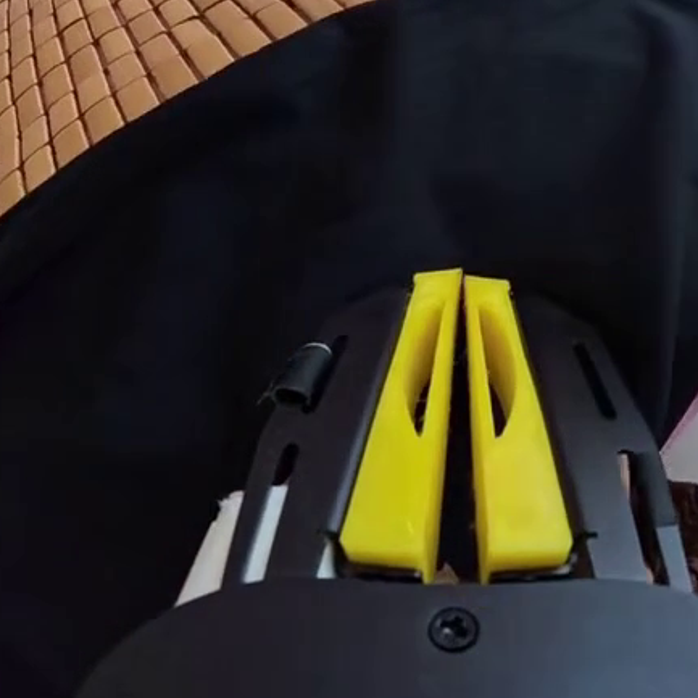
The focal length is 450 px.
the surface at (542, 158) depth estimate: 16 cm
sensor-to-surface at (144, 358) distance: 17 cm
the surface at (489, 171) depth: 16 cm
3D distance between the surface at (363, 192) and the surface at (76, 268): 13 cm
